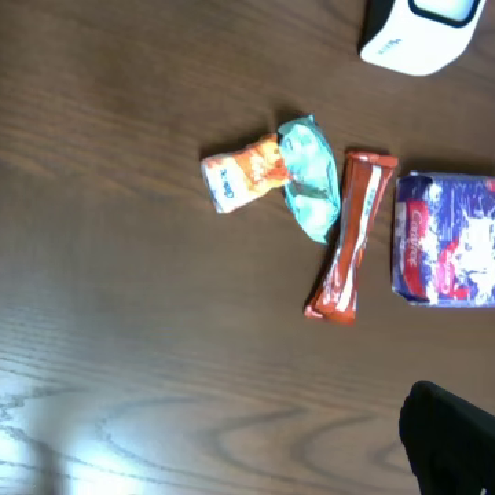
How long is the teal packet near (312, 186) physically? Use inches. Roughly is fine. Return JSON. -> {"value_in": 4}
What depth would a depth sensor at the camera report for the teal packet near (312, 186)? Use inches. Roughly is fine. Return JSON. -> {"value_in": 16}
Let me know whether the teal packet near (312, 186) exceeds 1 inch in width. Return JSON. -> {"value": true}
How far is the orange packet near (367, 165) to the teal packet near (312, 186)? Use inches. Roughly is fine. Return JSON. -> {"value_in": 3}
